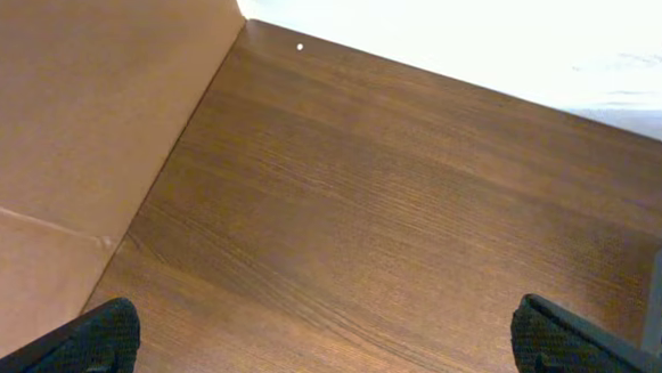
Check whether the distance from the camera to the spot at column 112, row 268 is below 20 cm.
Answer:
No
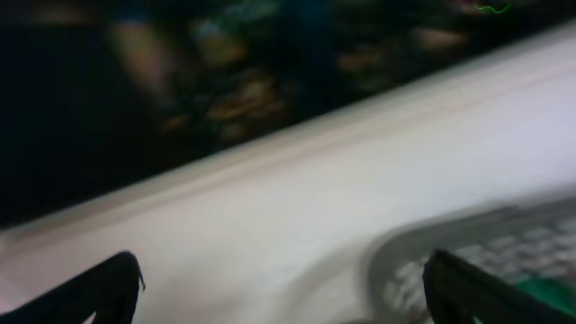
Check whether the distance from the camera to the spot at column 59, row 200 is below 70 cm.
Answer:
Yes
